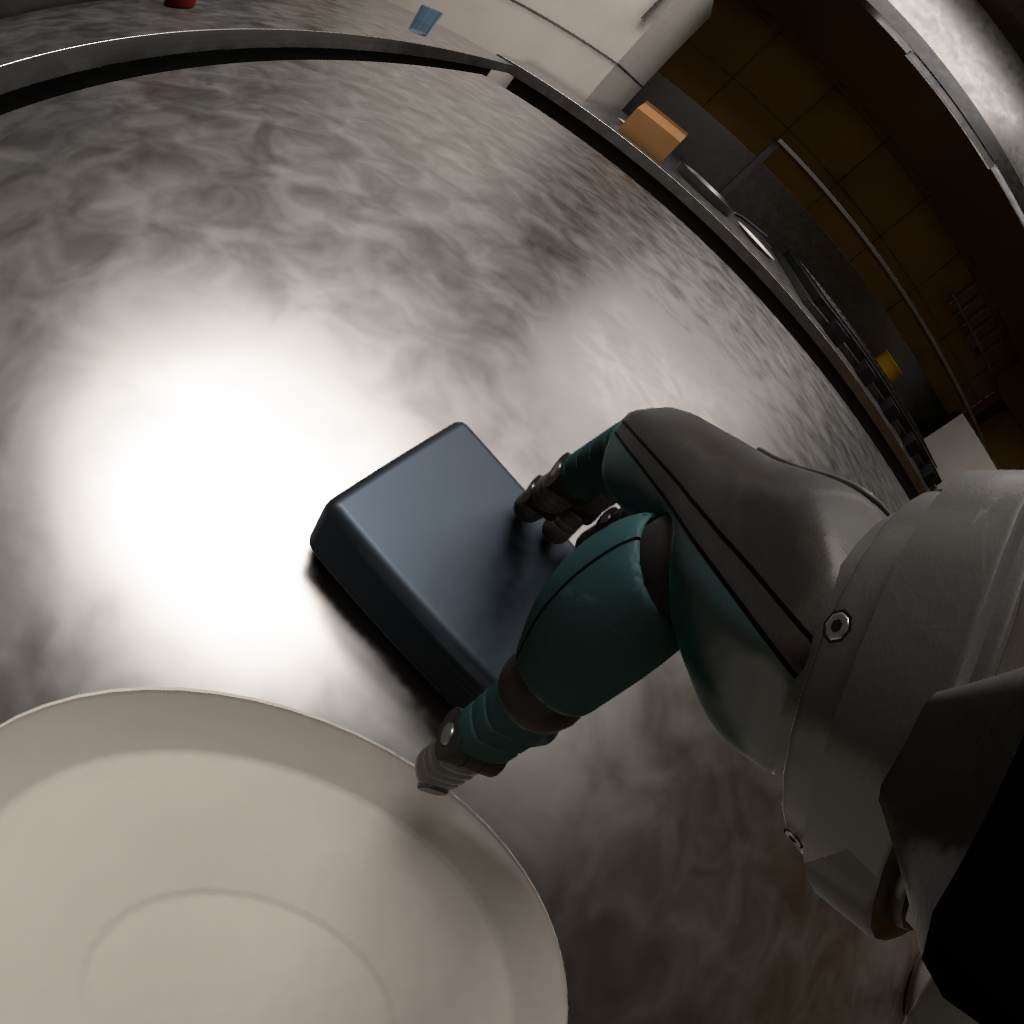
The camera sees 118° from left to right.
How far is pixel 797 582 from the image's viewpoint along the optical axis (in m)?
0.057

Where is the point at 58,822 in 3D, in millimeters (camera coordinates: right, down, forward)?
(-148, 101, 91)

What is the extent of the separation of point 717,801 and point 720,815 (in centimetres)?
1.0

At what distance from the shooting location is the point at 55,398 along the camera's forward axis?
156 mm

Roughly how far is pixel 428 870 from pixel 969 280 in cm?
544.1

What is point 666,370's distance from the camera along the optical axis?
0.507m

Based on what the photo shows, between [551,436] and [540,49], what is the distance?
2301mm

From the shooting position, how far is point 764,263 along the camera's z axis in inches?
68.11

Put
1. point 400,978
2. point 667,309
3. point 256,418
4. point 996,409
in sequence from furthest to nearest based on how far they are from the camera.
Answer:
1. point 996,409
2. point 667,309
3. point 256,418
4. point 400,978

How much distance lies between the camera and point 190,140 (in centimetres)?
27.7

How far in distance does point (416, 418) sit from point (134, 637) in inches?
7.30

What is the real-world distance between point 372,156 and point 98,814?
0.555 meters

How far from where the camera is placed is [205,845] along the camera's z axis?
11.9cm

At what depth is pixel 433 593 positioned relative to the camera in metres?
0.184

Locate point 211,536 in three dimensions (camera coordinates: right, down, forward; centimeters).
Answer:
(-12.4, 1.0, 18.1)

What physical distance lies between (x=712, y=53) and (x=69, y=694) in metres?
4.697

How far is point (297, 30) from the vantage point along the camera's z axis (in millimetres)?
530

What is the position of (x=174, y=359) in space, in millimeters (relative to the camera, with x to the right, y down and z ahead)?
(-169, -76, 202)

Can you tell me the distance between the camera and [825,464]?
75.4 centimetres

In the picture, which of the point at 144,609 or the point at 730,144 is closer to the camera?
the point at 144,609

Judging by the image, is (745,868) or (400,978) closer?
(400,978)

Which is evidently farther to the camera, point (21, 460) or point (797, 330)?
point (797, 330)

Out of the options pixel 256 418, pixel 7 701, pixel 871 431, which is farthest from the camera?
pixel 871 431
